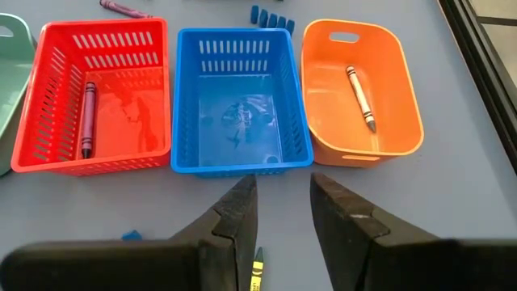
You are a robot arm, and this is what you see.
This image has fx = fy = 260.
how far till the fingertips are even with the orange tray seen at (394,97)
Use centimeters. about 17.5 cm
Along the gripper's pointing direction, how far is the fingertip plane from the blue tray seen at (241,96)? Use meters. about 0.202 m
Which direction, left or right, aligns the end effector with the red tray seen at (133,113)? left
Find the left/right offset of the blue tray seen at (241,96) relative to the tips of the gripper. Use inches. left: 1.2 in
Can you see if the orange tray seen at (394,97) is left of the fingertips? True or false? false
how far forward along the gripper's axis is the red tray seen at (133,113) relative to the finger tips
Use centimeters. about 17.4 cm
